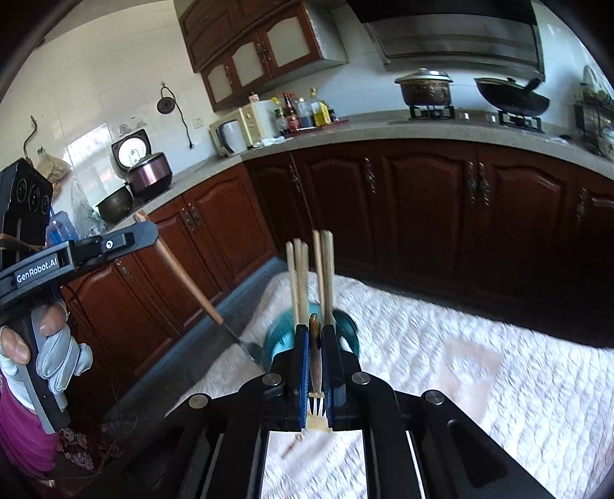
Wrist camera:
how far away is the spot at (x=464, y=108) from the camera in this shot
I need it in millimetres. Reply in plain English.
The depth of the spot at (x=464, y=108) is 782 mm.

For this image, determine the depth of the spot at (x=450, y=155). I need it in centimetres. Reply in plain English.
The spot at (x=450, y=155) has a depth from the camera of 60 cm.

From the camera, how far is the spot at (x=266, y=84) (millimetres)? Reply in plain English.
Along the camera's viewing axis, the spot at (x=266, y=84) is 1103 mm out.

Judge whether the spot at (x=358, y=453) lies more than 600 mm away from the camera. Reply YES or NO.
NO

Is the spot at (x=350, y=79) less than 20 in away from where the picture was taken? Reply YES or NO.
NO

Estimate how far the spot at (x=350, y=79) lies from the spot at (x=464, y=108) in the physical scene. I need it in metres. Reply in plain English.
A straight line from the spot at (x=464, y=108) to the spot at (x=350, y=79) would be 0.67 m long.

